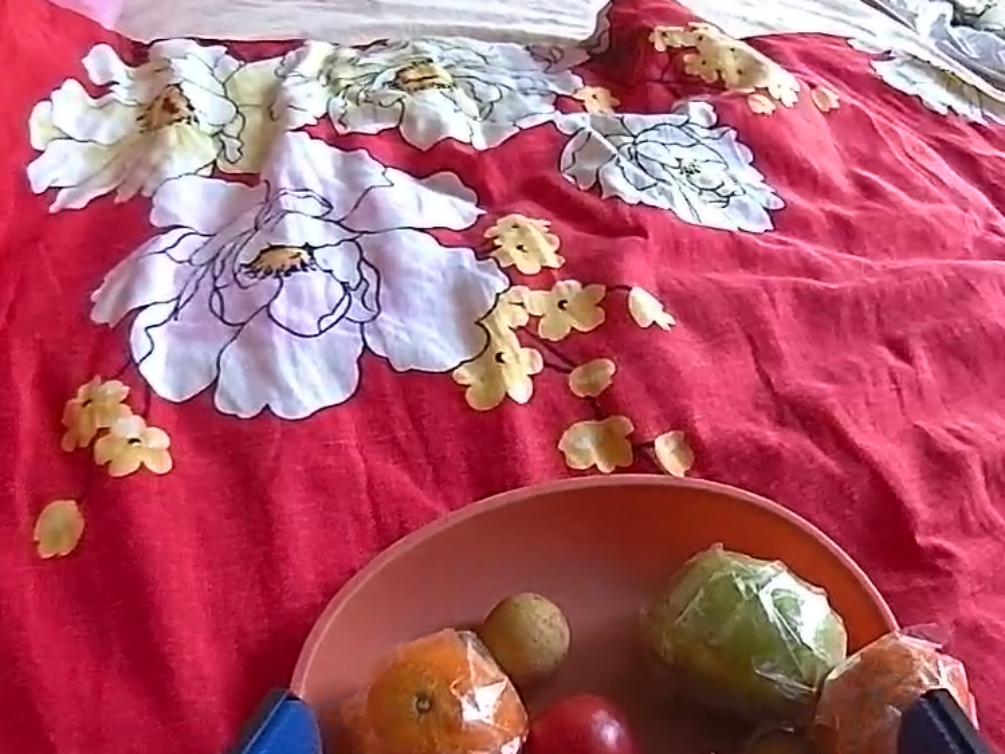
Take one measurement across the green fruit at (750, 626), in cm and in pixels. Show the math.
Real size ≈ 3.9 cm
Opposite edges: (698, 702), (790, 570)
Size in the image = √((790 − 698)² + (702 − 570)²) = 161 px
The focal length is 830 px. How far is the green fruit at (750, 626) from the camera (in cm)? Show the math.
Depth = focal length × real size ÷ size in the image = 830 × 3.9 ÷ 161 = 20.1 cm
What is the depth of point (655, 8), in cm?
43.8
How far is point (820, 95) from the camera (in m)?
0.43
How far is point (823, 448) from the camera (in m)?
0.26
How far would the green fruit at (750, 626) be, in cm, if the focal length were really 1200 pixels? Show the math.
Depth = focal length × real size ÷ size in the image = 1200 × 3.9 ÷ 161 = 29.1 cm
